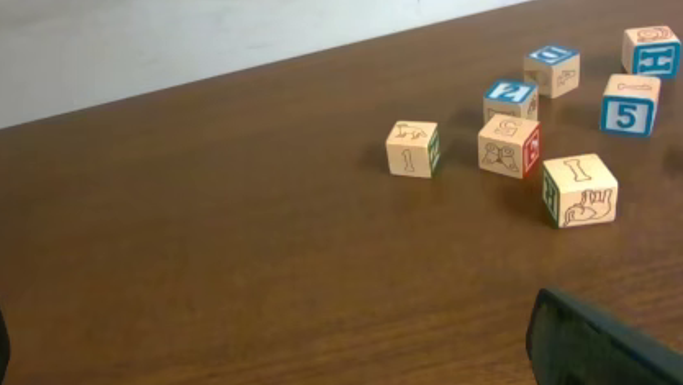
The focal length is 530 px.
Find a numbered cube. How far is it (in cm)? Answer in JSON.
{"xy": [582, 187], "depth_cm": 29.8}
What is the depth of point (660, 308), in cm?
25.9
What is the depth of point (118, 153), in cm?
53.8
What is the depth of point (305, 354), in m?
0.287
